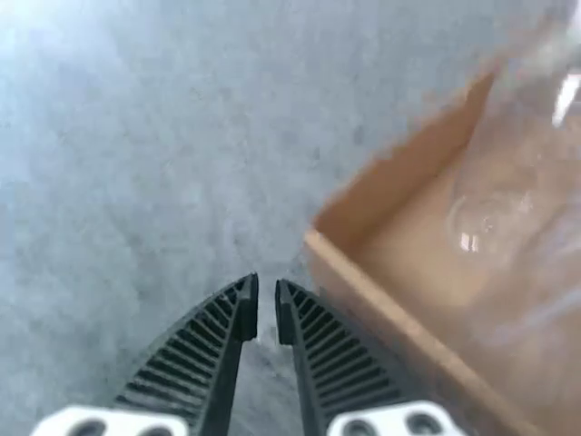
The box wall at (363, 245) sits 7.7 in from the camera.
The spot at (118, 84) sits 10.3 in from the camera.
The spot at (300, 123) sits 9.1 in from the camera.
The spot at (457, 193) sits 8.0 in from the camera.
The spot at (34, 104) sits 10.3 in from the camera.
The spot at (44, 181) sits 9.1 in from the camera.
